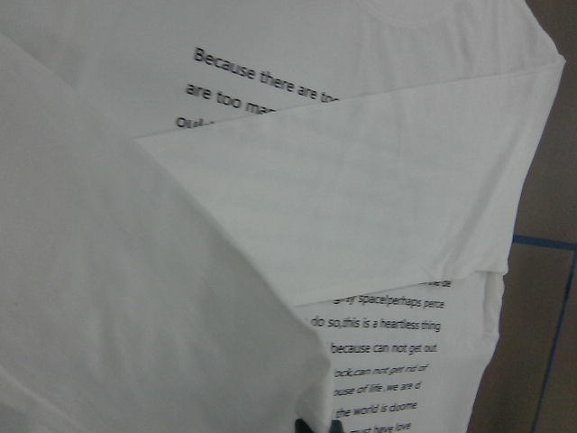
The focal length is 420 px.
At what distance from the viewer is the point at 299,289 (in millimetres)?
346

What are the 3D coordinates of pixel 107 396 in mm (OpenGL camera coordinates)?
(-98, -96, -226)

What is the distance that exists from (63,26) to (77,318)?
0.165 meters

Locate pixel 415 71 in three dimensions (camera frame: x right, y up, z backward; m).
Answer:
(0.113, 0.132, -0.377)

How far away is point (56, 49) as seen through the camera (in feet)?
0.781

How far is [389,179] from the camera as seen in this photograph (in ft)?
1.242

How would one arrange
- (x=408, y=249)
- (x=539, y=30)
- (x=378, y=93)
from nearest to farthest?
(x=378, y=93) < (x=408, y=249) < (x=539, y=30)

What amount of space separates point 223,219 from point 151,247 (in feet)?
0.233

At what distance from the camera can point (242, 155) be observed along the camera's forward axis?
30.4 centimetres

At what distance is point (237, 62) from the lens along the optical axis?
11.53 inches

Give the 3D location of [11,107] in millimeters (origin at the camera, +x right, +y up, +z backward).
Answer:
(-148, 59, -223)

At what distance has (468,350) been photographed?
0.472m

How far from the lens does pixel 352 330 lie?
0.381 metres

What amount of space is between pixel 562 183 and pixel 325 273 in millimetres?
368

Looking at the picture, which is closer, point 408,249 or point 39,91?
point 39,91

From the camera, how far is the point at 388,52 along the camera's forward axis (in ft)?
1.174

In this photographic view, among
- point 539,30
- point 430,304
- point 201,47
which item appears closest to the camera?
point 201,47

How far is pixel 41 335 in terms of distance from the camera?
0.219 metres

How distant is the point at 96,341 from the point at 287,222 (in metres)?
0.160

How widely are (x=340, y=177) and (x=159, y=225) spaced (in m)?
0.164

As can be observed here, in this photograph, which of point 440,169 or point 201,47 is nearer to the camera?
point 201,47

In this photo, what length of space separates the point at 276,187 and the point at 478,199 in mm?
240

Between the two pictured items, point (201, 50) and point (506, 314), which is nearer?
point (201, 50)
